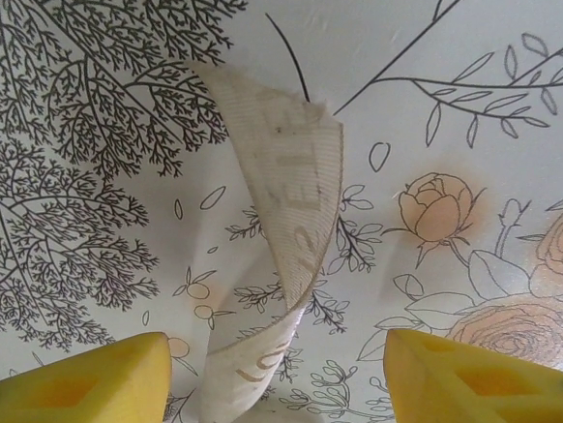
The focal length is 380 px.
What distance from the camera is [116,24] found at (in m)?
0.07

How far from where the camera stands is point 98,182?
0.293 feet

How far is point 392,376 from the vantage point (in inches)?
3.59

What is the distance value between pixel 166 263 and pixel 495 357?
8.0cm

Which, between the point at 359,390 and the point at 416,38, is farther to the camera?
the point at 359,390

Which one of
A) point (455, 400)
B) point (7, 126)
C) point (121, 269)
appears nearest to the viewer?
point (455, 400)

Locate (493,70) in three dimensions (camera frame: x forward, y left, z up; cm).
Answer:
(6.9, -3.9, 2.6)

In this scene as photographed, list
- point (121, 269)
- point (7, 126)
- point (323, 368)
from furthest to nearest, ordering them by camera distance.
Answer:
point (323, 368)
point (121, 269)
point (7, 126)

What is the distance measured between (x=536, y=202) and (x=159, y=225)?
0.09m

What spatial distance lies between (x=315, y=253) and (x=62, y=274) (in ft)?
0.24

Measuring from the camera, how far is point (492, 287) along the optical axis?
10.0cm

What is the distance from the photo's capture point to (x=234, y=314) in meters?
0.11

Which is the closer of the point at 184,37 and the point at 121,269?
the point at 184,37

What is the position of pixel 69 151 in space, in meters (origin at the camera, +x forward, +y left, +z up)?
(0.085, 0.049, 0.014)

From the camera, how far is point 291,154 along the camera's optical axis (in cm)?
8.1

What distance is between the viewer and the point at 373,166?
0.269 ft

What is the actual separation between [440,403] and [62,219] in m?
0.10

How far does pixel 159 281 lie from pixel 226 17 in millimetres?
73

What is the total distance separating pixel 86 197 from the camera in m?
0.09

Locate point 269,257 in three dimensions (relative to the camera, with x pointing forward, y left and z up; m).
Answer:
(0.099, 0.003, -0.012)

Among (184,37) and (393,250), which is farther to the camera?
(393,250)

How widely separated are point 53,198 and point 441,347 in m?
0.10

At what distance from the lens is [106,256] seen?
103 millimetres
